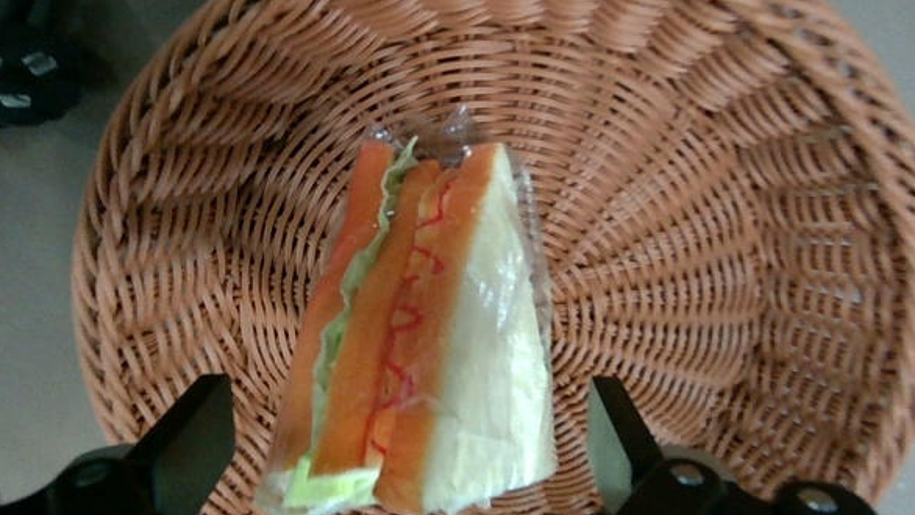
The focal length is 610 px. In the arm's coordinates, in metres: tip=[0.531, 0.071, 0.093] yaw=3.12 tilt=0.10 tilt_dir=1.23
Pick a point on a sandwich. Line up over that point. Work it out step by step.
Sandwich: pixel (416, 411)
Going straight down, the gripper lands at: (415, 386)
Offset right in the picture ~ 0.004 m
Offset up in the picture ~ 0.013 m (as if seen from straight overhead; perspective puts the point's pixel below the landing spot)
Picture right, in the arm's axes = (cos(yaw), sin(yaw)) = (cos(3.12), sin(3.12)) = (-1.000, 0.022)
Picture up, in the arm's axes = (-sin(yaw), cos(yaw)) = (-0.022, -1.000)
Move = offset right * picture right + offset up * picture up = 0.004 * (-1.000, 0.022) + 0.013 * (-0.022, -1.000) = (-0.004, -0.013) m
Target = tip + move = (0.531, 0.071) + (-0.004, -0.013) = (0.527, 0.058) m
Length of the move = sqrt((-0.004)**2 + (-0.013)**2) = 0.014 m
Lined up already (within 0.02 m)? 0.014 < 0.02, so yes
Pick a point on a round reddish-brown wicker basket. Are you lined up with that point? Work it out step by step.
Round reddish-brown wicker basket: pixel (742, 214)
Going straight down, the gripper lands at: (415, 386)
Offset right in the picture ~ 0.118 m
Offset up in the picture ~ 0.025 m
Picture right, in the arm's axes = (cos(yaw), sin(yaw)) = (cos(3.12), sin(3.12)) = (-1.000, 0.022)
Picture up, in the arm's axes = (-sin(yaw), cos(yaw)) = (-0.022, -1.000)
Move = offset right * picture right + offset up * picture up = 0.118 * (-1.000, 0.022) + 0.025 * (-0.022, -1.000) = (-0.119, -0.022) m
Target = tip + move = (0.531, 0.071) + (-0.119, -0.022) = (0.412, 0.049) m
Length of the move = sqrt((-0.119)**2 + (-0.022)**2) = 0.121 m
Lined up (within 0.02 m)? 0.121 >= 0.02, so no
